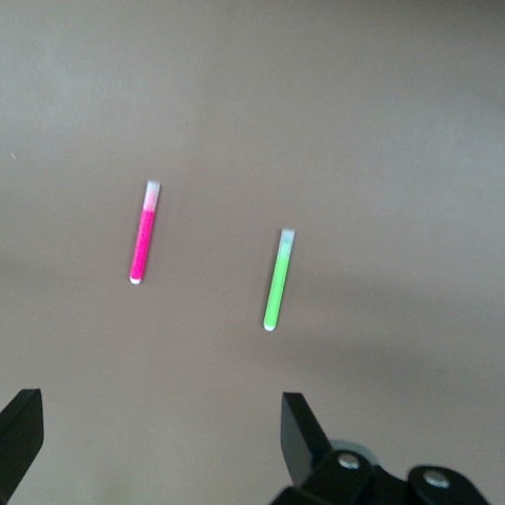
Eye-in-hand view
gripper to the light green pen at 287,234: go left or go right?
right
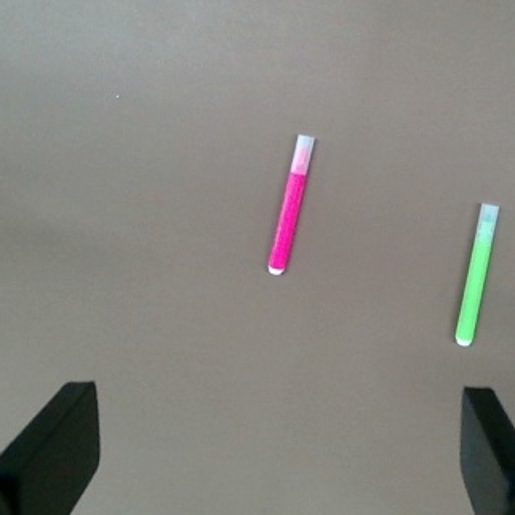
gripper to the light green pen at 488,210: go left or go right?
right
